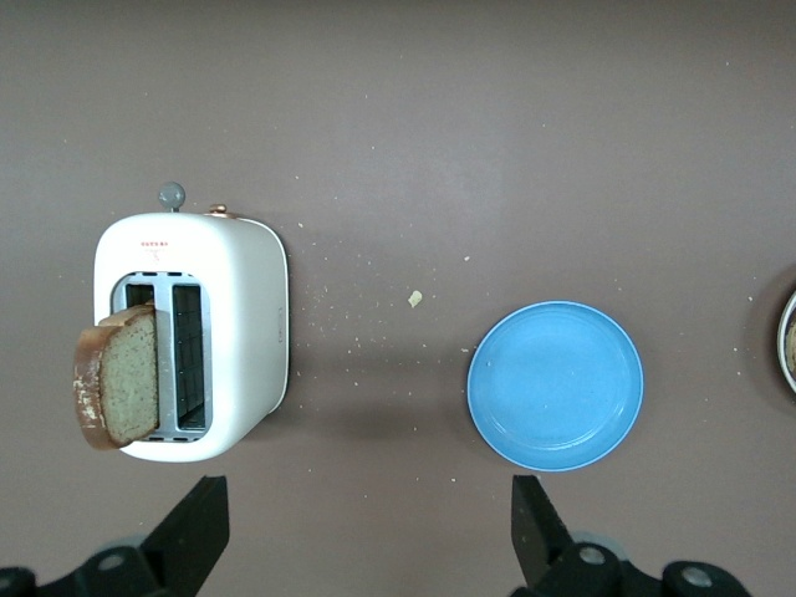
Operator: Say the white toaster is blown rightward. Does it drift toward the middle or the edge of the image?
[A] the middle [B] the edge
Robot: [A]
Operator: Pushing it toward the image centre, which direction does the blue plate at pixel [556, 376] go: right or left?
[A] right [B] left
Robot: [B]
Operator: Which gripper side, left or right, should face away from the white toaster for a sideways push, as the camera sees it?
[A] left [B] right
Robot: [B]
